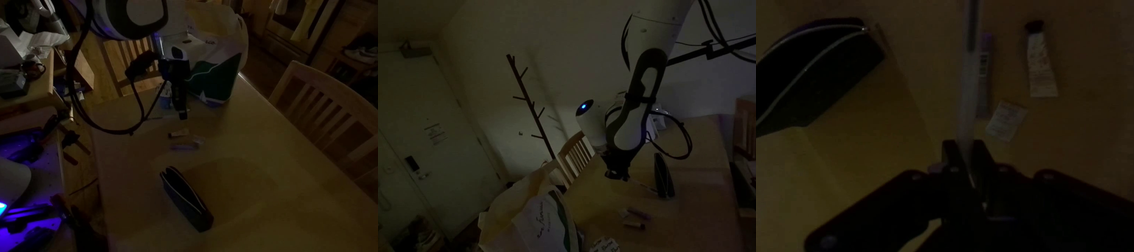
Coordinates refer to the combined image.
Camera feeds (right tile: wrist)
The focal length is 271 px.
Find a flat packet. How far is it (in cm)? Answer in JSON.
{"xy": [1006, 120], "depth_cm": 31.7}
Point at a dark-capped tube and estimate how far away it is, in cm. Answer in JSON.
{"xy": [1042, 69], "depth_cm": 28.3}
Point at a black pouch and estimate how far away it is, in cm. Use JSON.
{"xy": [837, 79], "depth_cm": 28.4}
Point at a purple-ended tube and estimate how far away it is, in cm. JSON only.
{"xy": [983, 86], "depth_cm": 29.7}
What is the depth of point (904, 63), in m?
0.32
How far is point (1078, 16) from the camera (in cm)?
25.6
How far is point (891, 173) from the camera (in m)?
0.40
